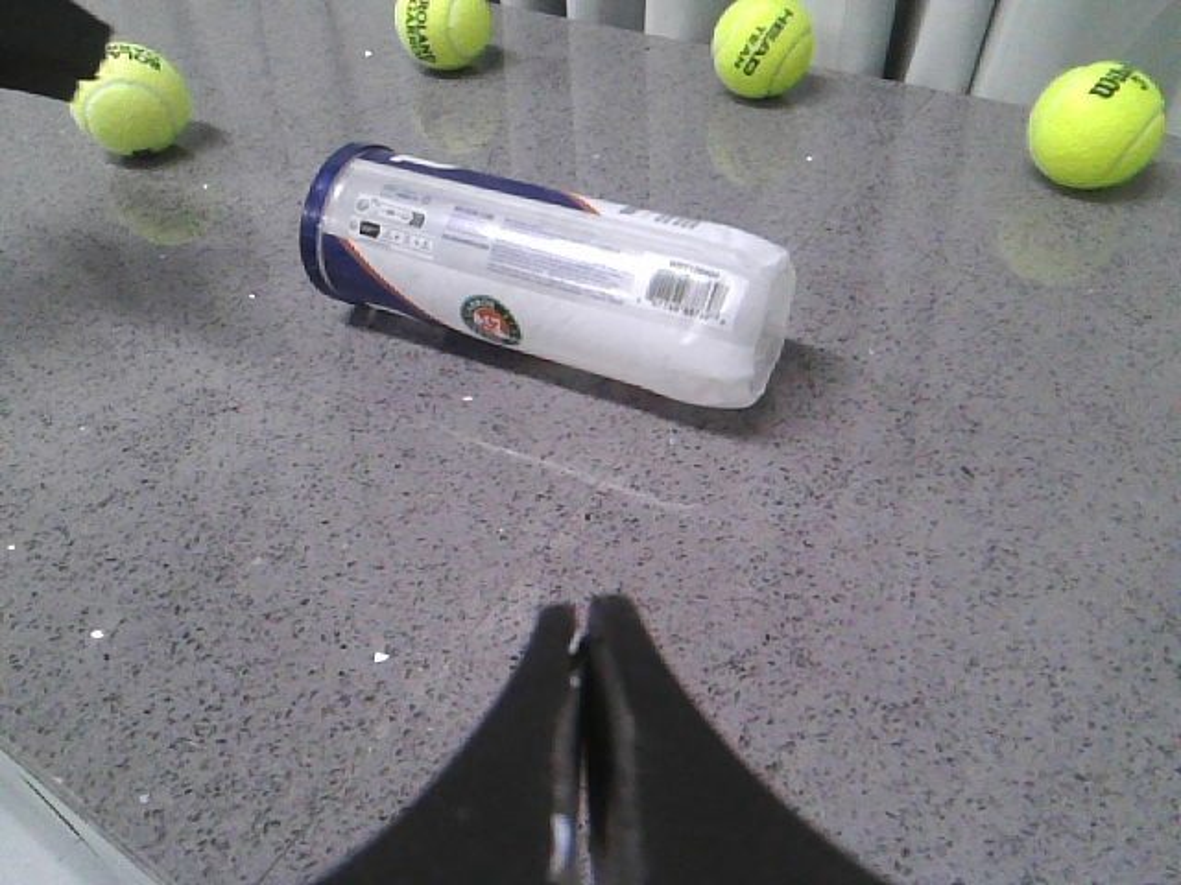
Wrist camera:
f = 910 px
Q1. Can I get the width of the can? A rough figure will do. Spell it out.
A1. Seven centimetres.

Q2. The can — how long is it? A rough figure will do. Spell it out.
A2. Twenty-two centimetres.

